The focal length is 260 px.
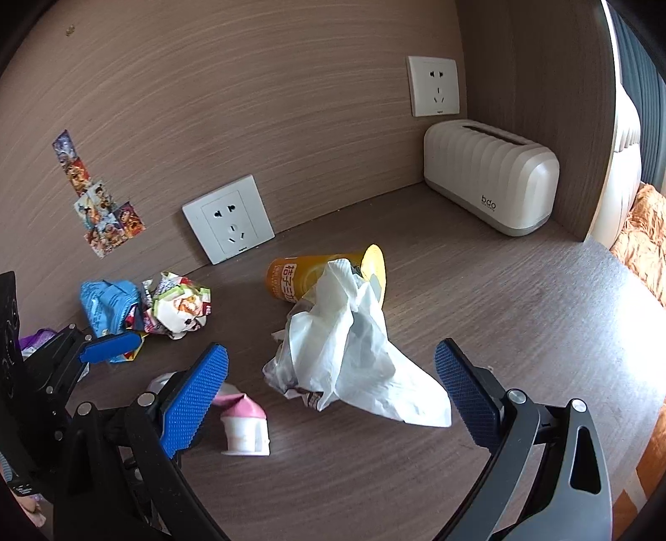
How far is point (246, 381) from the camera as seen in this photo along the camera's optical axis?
0.582ft

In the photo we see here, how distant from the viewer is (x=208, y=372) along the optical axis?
0.296 feet

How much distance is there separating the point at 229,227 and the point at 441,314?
0.238 metres

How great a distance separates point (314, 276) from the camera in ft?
0.607

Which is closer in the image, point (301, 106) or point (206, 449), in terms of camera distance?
point (206, 449)

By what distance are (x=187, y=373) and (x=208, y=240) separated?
22.4cm

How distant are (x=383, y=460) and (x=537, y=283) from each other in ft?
0.661

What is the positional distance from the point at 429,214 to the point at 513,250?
0.109 meters

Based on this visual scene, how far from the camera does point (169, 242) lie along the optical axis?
0.853ft

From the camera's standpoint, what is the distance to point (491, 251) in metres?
0.227

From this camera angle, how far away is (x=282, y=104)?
223 mm

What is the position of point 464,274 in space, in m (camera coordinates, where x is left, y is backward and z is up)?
(-0.120, -0.213, -0.004)

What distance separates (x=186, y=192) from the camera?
238mm

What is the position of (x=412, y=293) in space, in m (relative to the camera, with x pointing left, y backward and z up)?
(-0.068, -0.212, -0.019)

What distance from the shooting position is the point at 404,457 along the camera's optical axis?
0.120 meters

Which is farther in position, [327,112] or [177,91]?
[327,112]

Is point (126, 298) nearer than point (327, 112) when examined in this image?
Yes

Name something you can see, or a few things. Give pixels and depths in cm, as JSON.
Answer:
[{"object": "white tissue", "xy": [352, 345], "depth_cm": 13.5}, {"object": "desk", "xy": [520, 316], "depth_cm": 16.9}]
